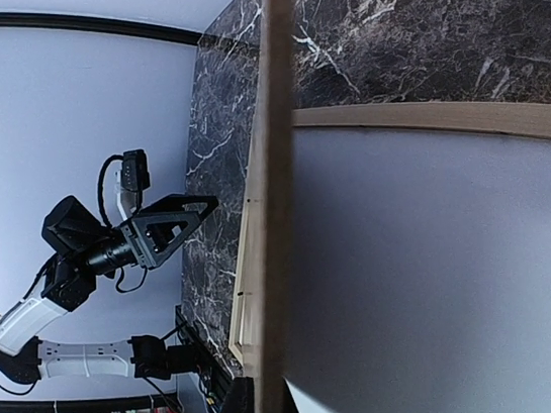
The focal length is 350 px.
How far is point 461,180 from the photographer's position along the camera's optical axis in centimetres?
21.5

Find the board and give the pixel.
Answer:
[272,225]

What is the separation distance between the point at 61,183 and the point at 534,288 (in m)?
0.877

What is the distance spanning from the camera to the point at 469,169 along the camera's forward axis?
0.686 ft

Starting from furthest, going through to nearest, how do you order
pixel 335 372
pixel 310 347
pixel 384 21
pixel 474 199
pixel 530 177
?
pixel 310 347
pixel 335 372
pixel 384 21
pixel 474 199
pixel 530 177

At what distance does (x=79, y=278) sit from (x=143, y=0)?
0.612 metres

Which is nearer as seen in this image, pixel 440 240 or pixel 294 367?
pixel 440 240

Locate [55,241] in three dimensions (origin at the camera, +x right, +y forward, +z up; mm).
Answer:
(-297, 400, -47)

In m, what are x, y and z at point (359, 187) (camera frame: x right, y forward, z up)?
(0.075, 0.305, 0.017)

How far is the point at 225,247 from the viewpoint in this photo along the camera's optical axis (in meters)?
0.579

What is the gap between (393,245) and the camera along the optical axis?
26.8 centimetres

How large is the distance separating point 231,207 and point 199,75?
38.6 cm

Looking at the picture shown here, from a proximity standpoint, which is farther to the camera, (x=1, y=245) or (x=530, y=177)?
(x=1, y=245)

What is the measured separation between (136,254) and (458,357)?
36.9 centimetres

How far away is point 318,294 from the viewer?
1.148 ft

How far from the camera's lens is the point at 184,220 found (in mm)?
406

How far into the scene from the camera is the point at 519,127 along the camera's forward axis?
0.175m

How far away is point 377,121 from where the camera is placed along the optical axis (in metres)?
0.285
